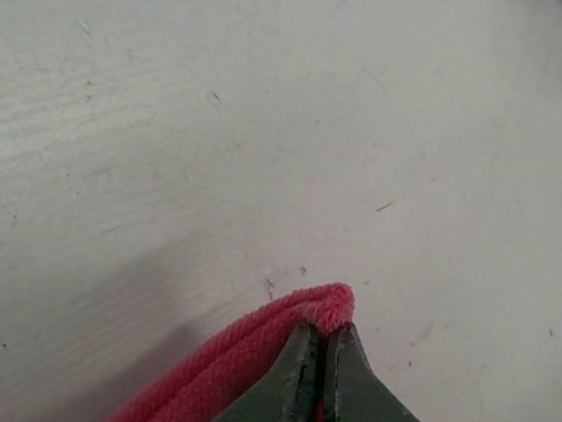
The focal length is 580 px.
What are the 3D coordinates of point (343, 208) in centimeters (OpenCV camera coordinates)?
(2.4, -0.1, 22.0)

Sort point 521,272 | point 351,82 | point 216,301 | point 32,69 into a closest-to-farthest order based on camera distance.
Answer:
point 32,69 → point 216,301 → point 351,82 → point 521,272

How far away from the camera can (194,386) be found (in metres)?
0.147

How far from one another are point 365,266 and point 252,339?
0.086 meters

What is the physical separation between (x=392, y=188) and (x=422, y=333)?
0.063 metres

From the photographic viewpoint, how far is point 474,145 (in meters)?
0.268

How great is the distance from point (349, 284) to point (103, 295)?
0.298 feet

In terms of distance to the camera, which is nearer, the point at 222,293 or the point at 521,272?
the point at 222,293

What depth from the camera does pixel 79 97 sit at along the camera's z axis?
169 millimetres

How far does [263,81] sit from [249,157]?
0.089ft

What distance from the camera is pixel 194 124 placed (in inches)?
7.38

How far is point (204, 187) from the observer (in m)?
0.188

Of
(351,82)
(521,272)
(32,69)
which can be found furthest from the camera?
(521,272)

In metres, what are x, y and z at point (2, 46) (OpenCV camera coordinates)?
(-0.070, -0.041, 0.159)

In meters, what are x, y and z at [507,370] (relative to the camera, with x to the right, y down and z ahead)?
(0.112, 0.079, 0.274)

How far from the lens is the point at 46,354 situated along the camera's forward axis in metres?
0.159

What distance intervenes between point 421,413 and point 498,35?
0.618 feet

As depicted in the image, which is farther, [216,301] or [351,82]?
[351,82]

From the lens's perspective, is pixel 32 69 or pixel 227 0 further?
pixel 227 0

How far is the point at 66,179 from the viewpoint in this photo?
0.542 feet

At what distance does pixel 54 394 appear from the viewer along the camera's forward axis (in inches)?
6.29

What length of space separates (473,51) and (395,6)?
53 mm

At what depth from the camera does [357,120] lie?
22.6cm
